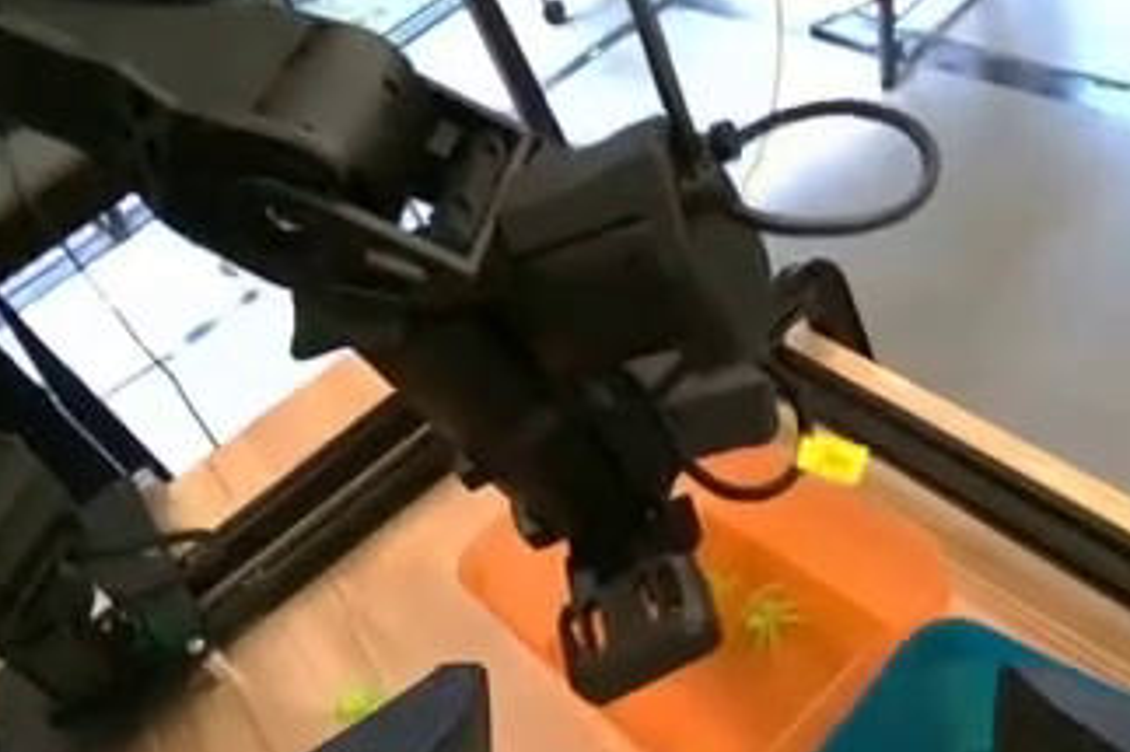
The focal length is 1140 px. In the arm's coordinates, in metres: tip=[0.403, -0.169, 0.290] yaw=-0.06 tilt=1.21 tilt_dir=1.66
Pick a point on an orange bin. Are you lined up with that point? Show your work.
Orange bin: pixel (827, 578)
Spot straight below the gripper: below the picture
Offset right in the picture ~ -0.041 m
Offset up in the picture ~ 0.275 m
Picture right, in the arm's axes = (cos(yaw), sin(yaw)) = (cos(-0.06), sin(-0.06)) = (0.998, -0.060)
Picture up, in the arm's axes = (-sin(yaw), cos(yaw)) = (0.060, 0.998)
Move = offset right * picture right + offset up * picture up = -0.041 * (0.998, -0.060) + 0.275 * (0.060, 0.998) = (-0.024, 0.277) m
Goal = tip + move = (0.403, -0.169) + (-0.024, 0.277) = (0.379, 0.108) m
Length of the move = sqrt((-0.024)**2 + 0.277**2) = 0.278 m
Lined up (within 0.02 m)? 0.278 >= 0.02, so no
